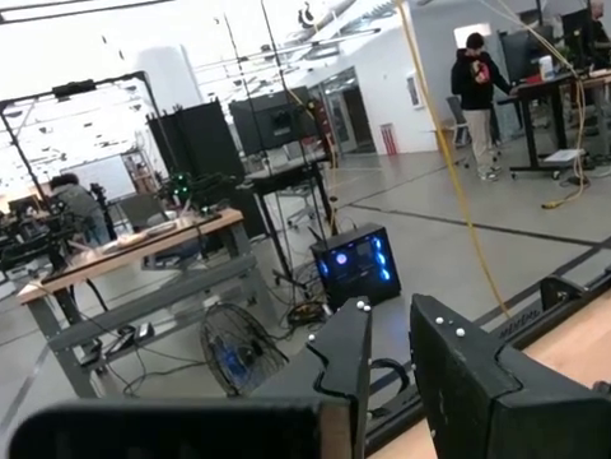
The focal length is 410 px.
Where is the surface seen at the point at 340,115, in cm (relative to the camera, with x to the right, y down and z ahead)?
(50.1, -158.5, 574.2)

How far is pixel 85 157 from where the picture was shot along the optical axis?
3571 mm

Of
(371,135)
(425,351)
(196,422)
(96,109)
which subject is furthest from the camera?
(371,135)

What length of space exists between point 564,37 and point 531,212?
6.386 ft

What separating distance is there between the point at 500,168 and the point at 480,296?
290.3 centimetres

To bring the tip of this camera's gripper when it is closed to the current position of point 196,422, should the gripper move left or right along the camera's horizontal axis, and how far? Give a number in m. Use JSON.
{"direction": "left", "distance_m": 0.031}

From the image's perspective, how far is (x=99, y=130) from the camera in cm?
352.0

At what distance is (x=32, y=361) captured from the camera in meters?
3.333

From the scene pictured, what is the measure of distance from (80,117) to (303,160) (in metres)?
2.058

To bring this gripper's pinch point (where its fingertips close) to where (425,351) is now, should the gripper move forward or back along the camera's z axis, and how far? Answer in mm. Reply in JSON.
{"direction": "back", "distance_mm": 23}

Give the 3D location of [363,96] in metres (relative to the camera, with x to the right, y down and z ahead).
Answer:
(0.813, -1.840, 5.672)

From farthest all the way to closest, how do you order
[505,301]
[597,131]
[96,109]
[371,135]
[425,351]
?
[371,135] > [597,131] > [96,109] > [505,301] > [425,351]

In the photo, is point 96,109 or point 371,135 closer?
point 96,109

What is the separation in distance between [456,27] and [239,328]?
4.984 m

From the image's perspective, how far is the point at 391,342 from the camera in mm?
2135

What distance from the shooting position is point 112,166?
3650 millimetres

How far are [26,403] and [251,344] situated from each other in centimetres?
155.4

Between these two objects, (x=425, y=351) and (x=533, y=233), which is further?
(x=533, y=233)

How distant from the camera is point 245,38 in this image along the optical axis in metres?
4.330

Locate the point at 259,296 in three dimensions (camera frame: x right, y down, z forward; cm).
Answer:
(-28.5, 42.3, 264.2)

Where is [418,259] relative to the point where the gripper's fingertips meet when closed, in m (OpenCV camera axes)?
(0.834, 0.207, 2.940)

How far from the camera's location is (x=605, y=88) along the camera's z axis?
382.6 cm

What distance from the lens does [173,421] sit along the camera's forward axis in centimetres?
3.6

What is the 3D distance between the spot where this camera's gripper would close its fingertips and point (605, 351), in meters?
0.580

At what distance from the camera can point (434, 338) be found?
0.079 metres

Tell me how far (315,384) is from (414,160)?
247.60 inches

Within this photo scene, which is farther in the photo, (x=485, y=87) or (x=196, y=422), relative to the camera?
(x=485, y=87)
